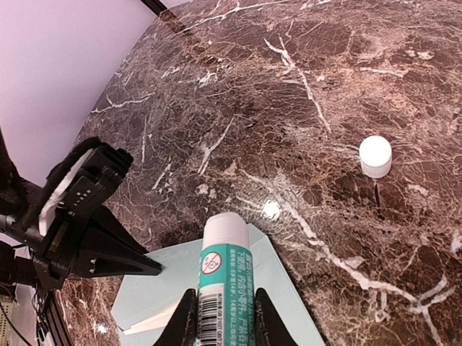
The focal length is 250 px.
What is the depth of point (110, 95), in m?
0.52
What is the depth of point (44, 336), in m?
0.33
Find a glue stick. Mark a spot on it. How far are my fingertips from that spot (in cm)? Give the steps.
Where the fingertips would meet: pixel (225, 298), depth ≈ 9.4 cm
Glue stick: pixel (225, 324), depth ≈ 6.8 cm
Forward = object depth - fingertip depth = 6.8 - 9.4 = -2.6 cm
Right of the fingertips ≈ 0.0 cm
Down from the fingertips ≈ -0.5 cm
Straight-line distance = √(forward² + right² + down²) = √((-2.6)² + 0.0² + (-0.5)²) = 2.6 cm
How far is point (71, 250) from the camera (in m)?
0.15
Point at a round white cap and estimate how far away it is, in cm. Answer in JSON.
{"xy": [374, 148], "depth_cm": 14.5}
